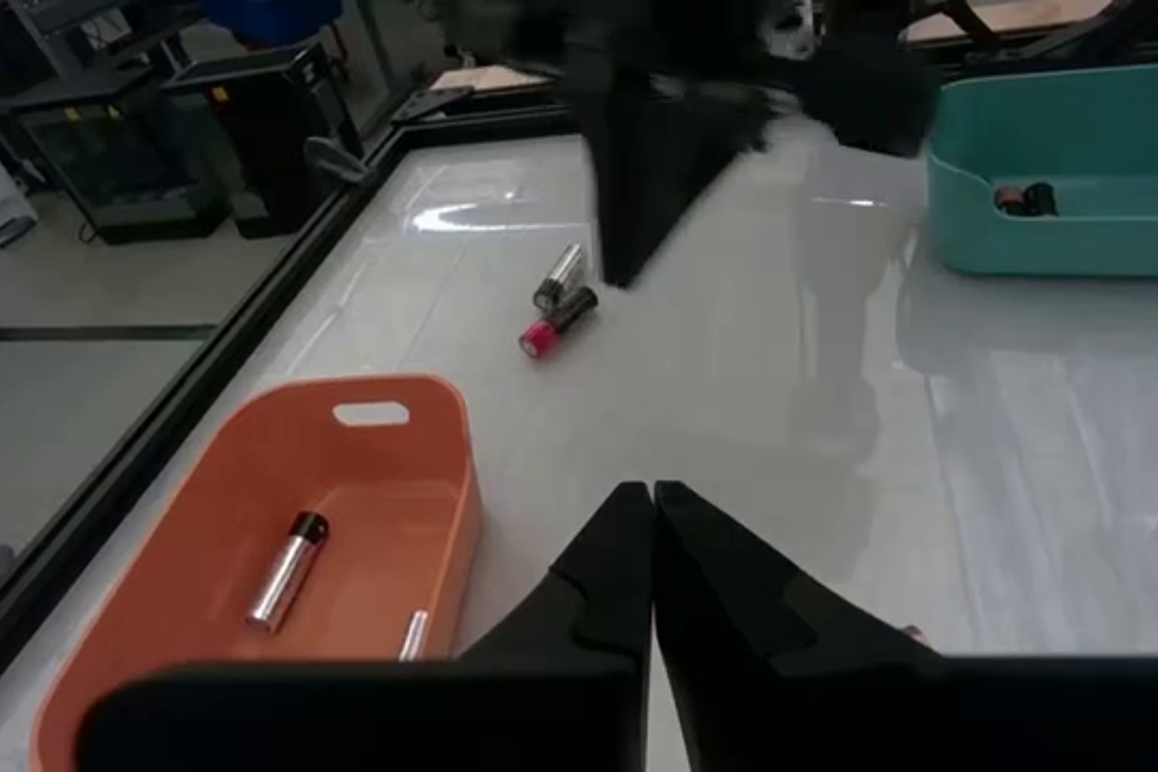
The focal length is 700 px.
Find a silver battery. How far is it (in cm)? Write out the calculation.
Pixel: (292, 565)
Edges: (259, 629), (317, 516)
Size in the image = sqrt((317 - 259)^2 + (629 - 516)^2) = 127 px
Actual size: about 4.9 cm
Distance = focal length * actual size / size in the image = 700 * 4.9 / 127 = 27.0 cm
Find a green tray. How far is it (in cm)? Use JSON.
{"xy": [1141, 138], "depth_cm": 35.4}
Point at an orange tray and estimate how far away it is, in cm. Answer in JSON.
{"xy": [382, 474], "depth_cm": 31.2}
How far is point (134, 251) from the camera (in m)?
2.540
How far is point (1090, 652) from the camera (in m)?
0.215
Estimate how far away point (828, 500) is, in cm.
27.2
